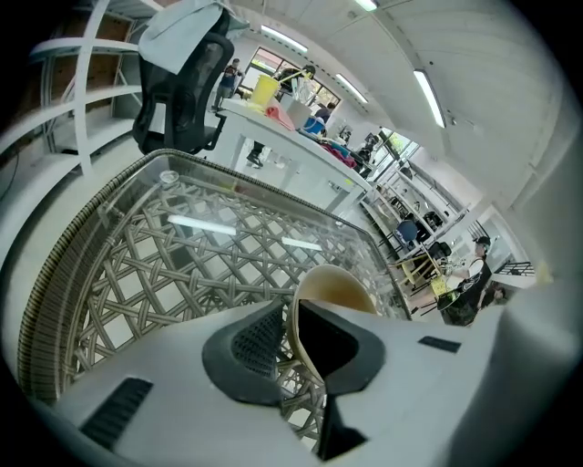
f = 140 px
At what distance from the camera does the spot at pixel 328,171 appear? I need it in inches. Leave out the unit. -> 17.6
At what distance from the camera does the spot at pixel 175,177 appear? I need it in inches. Leave out the unit. -> 6.8
At what distance from the camera does the spot at pixel 173,273 appear? I need it in inches. Leave out the unit. -> 4.3
At what distance from the camera does the spot at pixel 293,144 appear? I need it in inches. Leave out the unit. -> 14.2
